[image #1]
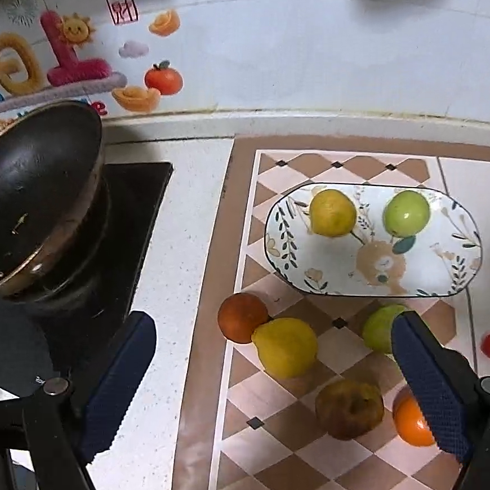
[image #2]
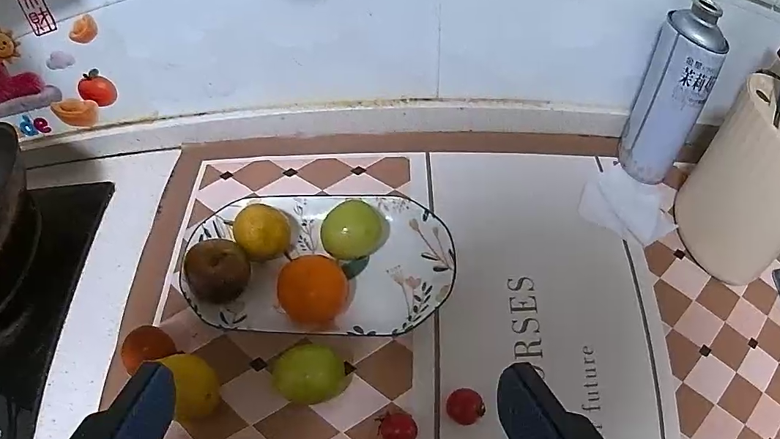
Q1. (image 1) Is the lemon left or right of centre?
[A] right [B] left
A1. [A] right

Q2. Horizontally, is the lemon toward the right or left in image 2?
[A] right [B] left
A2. [B] left

